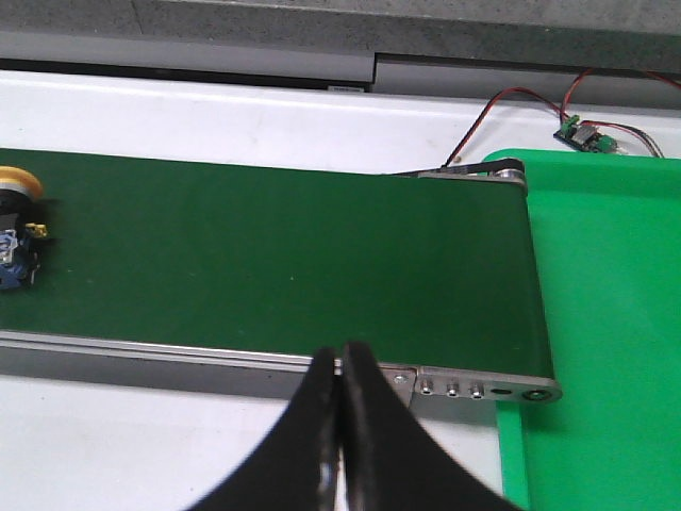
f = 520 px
- Which one is more distant from the lens: point 350,409 or point 253,242?
- point 253,242
- what depth is point 293,423 at
- approximately 8.1 cm
- Which of these two is further from the camera: point 232,411, point 520,79?
- point 520,79
- Distance of point 425,350 from the lens?
- approximately 30.4 cm
- How far away does point 156,492 sit from the point where this was shot?
- approximately 31.8 cm
- Distance from point 520,79 to point 156,492?
- approximately 47.9 cm
- I need the actual distance from point 232,411 to point 293,423, not the on-screen one.
- approximately 28.9 cm
